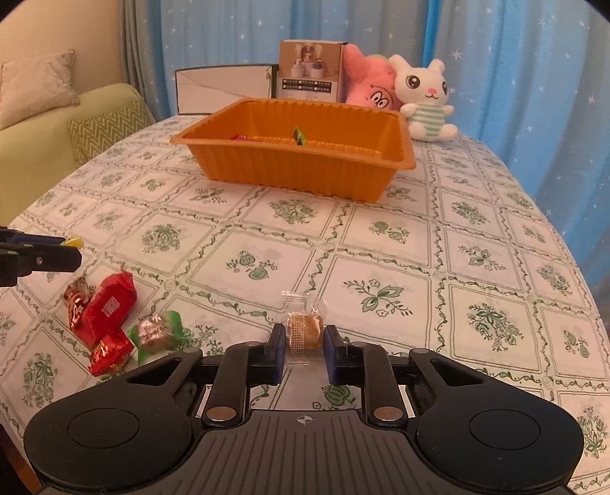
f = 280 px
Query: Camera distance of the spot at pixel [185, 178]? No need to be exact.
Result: 34 centimetres
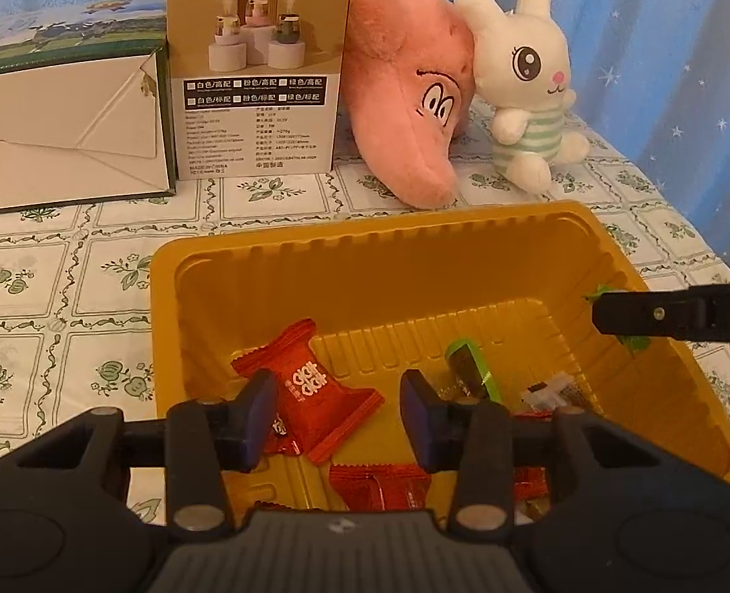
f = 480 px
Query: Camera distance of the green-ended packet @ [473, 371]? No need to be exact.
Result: 24 centimetres
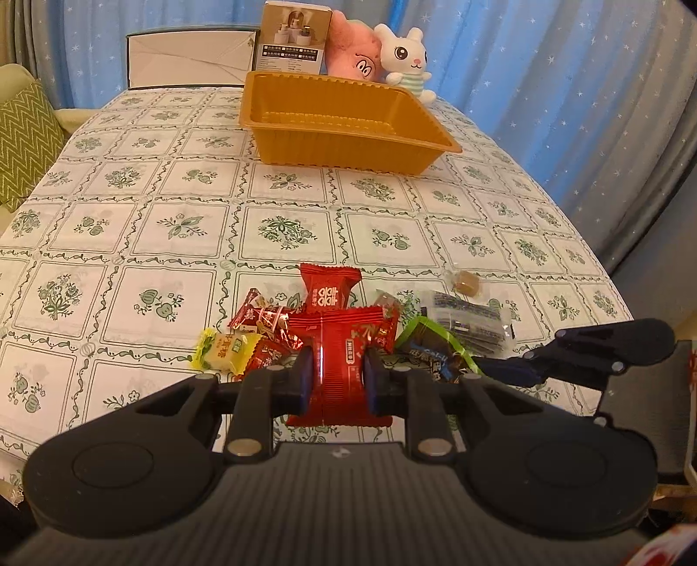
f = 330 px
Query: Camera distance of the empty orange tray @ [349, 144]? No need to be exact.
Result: 35 centimetres
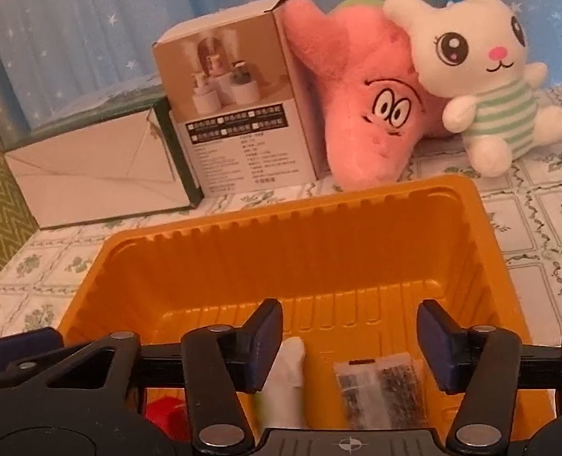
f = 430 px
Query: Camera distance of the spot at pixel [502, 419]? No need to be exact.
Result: 6 centimetres
